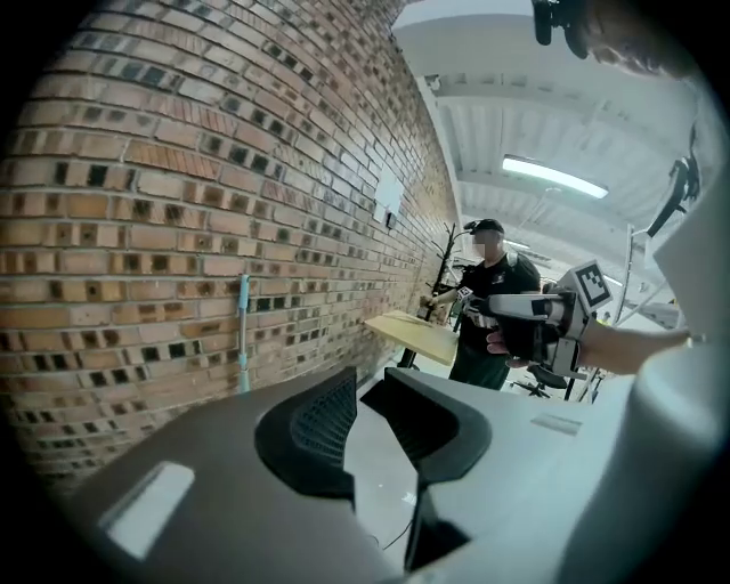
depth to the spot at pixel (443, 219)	2.18 m
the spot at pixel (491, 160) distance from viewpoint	1.74 m
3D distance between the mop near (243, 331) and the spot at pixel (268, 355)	0.18 m
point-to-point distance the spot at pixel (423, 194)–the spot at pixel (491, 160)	1.57 m
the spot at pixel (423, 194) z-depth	1.37 m
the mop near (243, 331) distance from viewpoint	0.49 m
